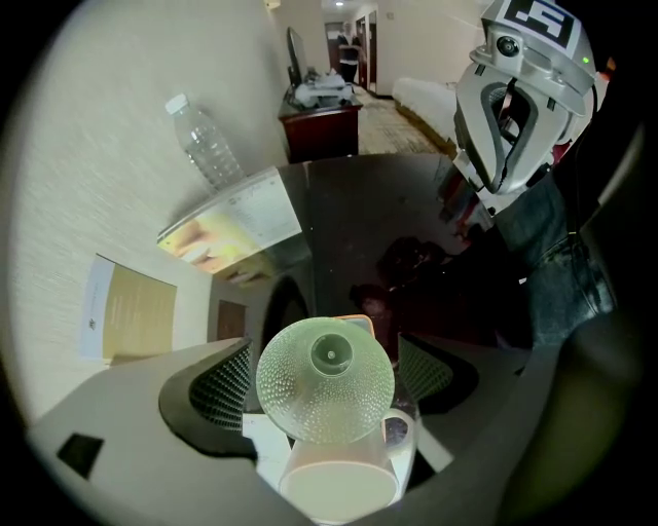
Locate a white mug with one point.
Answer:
(338,484)

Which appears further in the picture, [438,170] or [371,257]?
[438,170]

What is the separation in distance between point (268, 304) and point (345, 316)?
0.355ft

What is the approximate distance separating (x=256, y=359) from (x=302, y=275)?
0.132 metres

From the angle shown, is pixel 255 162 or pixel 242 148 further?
pixel 255 162

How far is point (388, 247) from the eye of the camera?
0.723 feet

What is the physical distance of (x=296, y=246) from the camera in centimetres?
23.7

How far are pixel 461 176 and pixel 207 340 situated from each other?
23.70 inches

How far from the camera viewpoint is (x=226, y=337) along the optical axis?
19.2 cm

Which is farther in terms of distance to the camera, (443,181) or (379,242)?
(443,181)

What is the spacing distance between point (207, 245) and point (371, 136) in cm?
218.5

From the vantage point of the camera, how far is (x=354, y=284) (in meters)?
0.205

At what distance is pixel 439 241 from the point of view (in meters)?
0.214

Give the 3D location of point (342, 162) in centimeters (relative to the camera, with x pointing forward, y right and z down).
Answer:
(30.7, 3.9, -21.2)

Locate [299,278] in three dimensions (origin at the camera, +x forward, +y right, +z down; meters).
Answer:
(0.216, -0.036, 0.028)

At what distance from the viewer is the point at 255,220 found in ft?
0.602

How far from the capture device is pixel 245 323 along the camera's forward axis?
19.9cm

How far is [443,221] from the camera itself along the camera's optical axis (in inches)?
8.96
